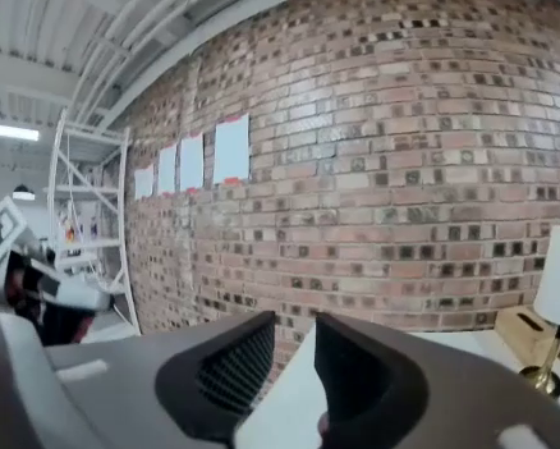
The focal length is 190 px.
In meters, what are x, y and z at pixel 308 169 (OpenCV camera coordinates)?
(0.106, -0.206, 0.697)

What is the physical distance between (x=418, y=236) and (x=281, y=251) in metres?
0.499

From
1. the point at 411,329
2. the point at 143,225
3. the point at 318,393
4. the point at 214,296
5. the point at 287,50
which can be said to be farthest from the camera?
the point at 143,225

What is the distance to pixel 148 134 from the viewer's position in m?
1.278

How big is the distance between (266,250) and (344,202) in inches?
14.47

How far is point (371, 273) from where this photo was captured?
0.606 metres

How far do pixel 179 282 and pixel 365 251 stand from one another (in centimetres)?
105.7

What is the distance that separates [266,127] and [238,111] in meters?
0.203

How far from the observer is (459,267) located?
1.528 feet

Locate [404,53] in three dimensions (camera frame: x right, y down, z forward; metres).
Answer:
(0.456, -0.650, 0.488)

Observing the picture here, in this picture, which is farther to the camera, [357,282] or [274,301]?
[274,301]

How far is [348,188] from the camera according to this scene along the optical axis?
632 mm

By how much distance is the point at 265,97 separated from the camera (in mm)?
774

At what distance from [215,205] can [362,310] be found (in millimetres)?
788

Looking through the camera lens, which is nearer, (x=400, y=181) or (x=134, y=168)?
(x=400, y=181)

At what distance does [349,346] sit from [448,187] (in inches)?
26.17

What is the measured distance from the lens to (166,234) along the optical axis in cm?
114.8

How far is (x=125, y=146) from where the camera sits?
142.1cm

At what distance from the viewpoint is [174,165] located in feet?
3.587

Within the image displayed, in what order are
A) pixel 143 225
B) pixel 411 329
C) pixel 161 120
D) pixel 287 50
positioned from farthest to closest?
pixel 143 225 > pixel 161 120 > pixel 287 50 > pixel 411 329

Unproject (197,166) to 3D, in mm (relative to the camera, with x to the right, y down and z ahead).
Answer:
(-448, -306, 987)

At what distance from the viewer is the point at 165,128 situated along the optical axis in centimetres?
115.6

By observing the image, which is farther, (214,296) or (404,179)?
(214,296)
